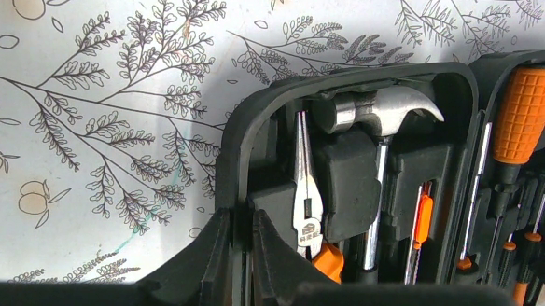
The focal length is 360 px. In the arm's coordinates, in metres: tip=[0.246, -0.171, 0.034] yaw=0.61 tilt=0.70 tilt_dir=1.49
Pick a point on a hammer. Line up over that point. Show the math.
Hammer: at (382, 109)
Spot straight below the gripper: (239, 216)
Offset right in the picture ≈ 0.072 m
Offset up in the picture ≈ 0.037 m
Picture right, in the arm's axes = (cos(yaw), sin(yaw)) = (cos(0.61), sin(0.61)) = (0.820, 0.573)
Picture up, in the arm's axes = (-sin(yaw), cos(yaw)) = (-0.573, 0.820)
Move = offset right · picture right + offset up · picture up = 0.072 · (0.820, 0.573) + 0.037 · (-0.573, 0.820) = (0.038, 0.072) m
Goal = tip + move = (0.246, -0.171) + (0.038, 0.072) = (0.284, -0.099) m
Length of the move = √(0.038² + 0.072²) = 0.081 m
Lined up already (within 0.02 m)? 0.081 ≥ 0.02, so no
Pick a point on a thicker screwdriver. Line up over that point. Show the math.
Thicker screwdriver: at (521, 118)
Spot straight below the gripper: (239, 216)
Offset right in the picture ≈ 0.199 m
Offset up in the picture ≈ 0.021 m
Picture right, in the arm's axes = (cos(yaw), sin(yaw)) = (cos(0.61), sin(0.61)) = (0.820, 0.573)
Picture up, in the arm's axes = (-sin(yaw), cos(yaw)) = (-0.573, 0.820)
Move = offset right · picture right + offset up · picture up = 0.199 · (0.820, 0.573) + 0.021 · (-0.573, 0.820) = (0.151, 0.131) m
Goal = tip + move = (0.246, -0.171) + (0.151, 0.131) = (0.397, -0.040) m
Length of the move = √(0.151² + 0.131²) = 0.200 m
Lined up already (within 0.02 m)? 0.200 ≥ 0.02, so no
